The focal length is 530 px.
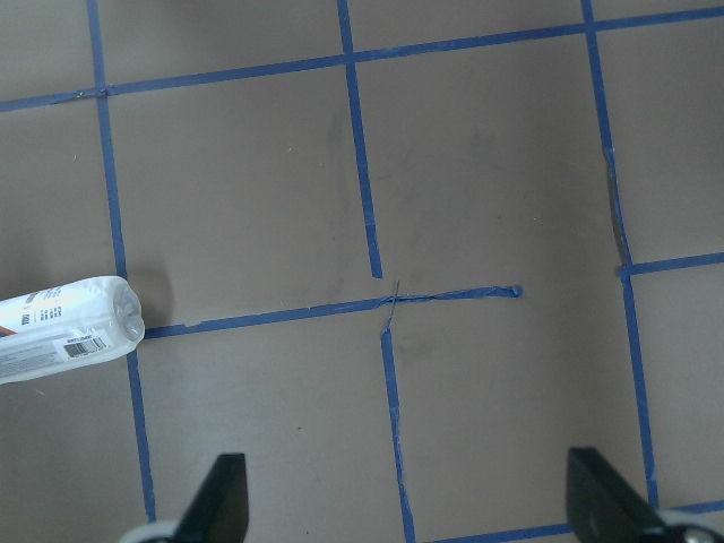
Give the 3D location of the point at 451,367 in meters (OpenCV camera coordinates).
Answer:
(0.085, 0.090, 0.505)

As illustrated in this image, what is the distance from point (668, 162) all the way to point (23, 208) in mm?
625

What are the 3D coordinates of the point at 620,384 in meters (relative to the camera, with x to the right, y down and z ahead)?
(0.247, 0.106, 0.505)

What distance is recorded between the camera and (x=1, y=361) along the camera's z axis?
448 millimetres

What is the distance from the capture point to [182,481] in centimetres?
50.3

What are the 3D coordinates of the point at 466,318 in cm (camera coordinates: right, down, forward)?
(9.9, 4.3, 50.5)

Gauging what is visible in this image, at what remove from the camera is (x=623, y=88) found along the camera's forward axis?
1.663 feet

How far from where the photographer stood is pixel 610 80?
19.96 inches

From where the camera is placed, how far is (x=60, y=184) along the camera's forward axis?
0.51 meters

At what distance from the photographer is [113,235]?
1.659 feet

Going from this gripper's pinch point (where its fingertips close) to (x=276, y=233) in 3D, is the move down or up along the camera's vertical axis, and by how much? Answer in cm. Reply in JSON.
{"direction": "up", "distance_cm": 9.6}

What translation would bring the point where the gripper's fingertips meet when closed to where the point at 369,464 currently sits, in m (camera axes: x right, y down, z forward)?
(-0.007, 0.125, 0.343)

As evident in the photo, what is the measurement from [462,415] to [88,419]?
0.36m

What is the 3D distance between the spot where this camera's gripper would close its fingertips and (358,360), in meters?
0.35

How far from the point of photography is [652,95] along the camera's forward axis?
50.7 cm

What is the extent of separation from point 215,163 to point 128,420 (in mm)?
261

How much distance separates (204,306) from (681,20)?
53.9 centimetres

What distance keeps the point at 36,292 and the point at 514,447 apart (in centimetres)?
46.0

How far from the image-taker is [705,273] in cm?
50.6

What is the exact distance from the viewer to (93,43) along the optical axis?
19.94 inches

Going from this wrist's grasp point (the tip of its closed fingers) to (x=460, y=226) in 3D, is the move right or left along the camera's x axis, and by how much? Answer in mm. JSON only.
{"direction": "right", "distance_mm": 82}

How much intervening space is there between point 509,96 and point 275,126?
0.747ft
